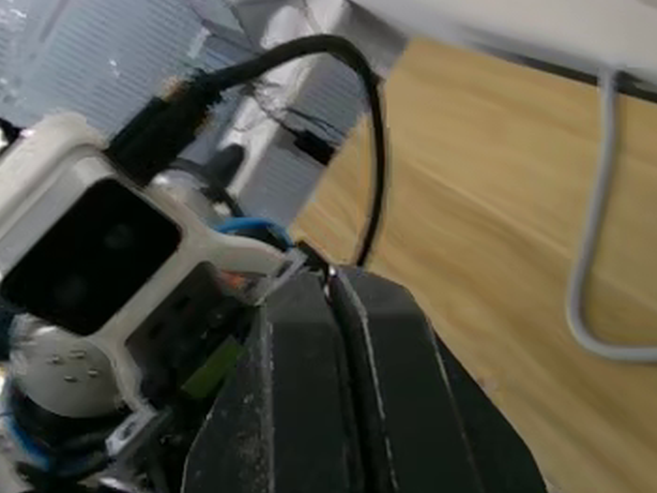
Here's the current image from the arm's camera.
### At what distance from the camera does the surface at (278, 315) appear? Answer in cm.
Around 8.0 cm.

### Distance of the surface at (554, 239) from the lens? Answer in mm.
That's 475 mm.

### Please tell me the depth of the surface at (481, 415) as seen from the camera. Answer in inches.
It's 2.8 in away.

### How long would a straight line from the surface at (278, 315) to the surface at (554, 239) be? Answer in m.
About 0.422 m apart.

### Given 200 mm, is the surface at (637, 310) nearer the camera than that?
No.

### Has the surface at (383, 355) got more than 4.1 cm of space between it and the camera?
Yes.

